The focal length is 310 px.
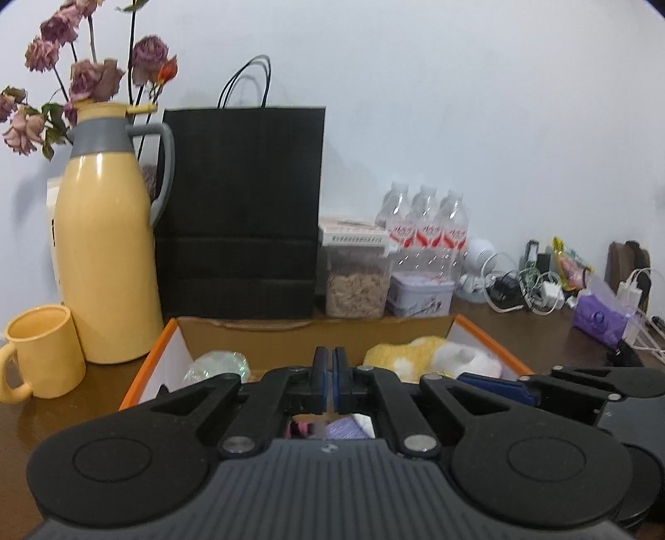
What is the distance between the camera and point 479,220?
636mm

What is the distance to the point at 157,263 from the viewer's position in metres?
0.427

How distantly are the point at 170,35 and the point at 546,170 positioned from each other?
92.0 centimetres

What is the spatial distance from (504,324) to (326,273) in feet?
1.129

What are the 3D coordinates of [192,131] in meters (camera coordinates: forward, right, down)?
(0.392, -0.205, -0.217)

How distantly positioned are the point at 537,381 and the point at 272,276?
1.274 ft

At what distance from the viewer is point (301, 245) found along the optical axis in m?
0.457

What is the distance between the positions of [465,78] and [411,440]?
0.720m

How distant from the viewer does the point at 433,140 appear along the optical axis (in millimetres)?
563

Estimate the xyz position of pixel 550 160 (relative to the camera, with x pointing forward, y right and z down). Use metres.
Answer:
(0.627, 0.581, -0.309)

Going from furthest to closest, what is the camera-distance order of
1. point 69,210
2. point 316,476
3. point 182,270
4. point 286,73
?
1. point 286,73
2. point 182,270
3. point 69,210
4. point 316,476

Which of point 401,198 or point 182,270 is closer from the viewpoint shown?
point 182,270

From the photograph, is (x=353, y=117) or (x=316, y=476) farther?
(x=353, y=117)

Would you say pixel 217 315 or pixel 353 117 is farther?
pixel 353 117

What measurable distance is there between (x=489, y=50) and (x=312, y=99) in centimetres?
45.8

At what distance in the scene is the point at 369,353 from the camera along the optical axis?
12.07 inches

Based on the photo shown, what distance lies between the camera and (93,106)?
0.776 feet

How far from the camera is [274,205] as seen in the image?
1.440 ft

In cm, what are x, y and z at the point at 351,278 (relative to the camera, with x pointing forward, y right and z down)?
(47.8, 3.2, 0.3)

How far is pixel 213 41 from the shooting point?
1.389 ft

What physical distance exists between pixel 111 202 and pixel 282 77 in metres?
0.379

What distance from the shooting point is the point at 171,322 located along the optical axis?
28.1 cm

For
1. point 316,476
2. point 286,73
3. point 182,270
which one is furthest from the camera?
point 286,73
